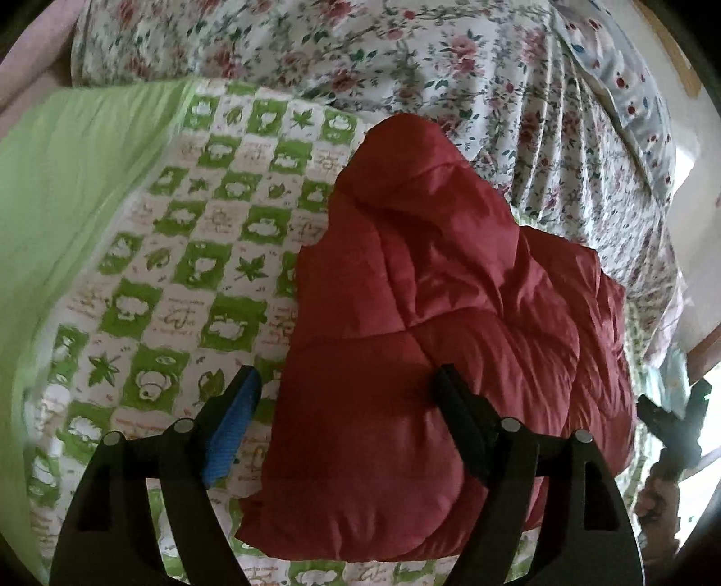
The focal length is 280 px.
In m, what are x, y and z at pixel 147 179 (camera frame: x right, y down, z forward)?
(-0.204, -0.117, 0.211)

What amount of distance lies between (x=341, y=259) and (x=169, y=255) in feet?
0.48

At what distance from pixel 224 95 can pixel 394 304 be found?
11.81 inches

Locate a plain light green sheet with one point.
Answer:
(59, 203)

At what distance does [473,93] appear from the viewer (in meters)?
0.23

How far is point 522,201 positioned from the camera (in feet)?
1.18

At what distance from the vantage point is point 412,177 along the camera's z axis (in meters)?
0.16

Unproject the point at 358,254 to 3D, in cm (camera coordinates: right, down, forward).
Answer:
(0.6, -2.1, 14.6)

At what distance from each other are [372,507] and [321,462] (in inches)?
1.05

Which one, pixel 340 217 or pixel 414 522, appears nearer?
pixel 414 522

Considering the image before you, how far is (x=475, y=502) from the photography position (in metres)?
0.09

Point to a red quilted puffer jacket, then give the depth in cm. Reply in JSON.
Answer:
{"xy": [433, 316], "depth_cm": 13.9}

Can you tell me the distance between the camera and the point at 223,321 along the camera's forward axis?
0.18 meters

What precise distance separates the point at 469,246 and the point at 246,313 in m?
0.16

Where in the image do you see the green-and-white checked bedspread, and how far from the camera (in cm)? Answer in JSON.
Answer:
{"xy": [189, 253], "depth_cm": 19.6}

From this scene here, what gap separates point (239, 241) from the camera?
21.8cm

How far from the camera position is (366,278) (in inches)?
5.39

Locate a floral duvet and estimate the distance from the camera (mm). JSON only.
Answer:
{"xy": [406, 59], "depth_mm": 208}

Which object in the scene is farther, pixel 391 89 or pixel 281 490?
pixel 391 89

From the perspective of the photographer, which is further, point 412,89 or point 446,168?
point 412,89

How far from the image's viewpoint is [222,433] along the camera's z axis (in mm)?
71
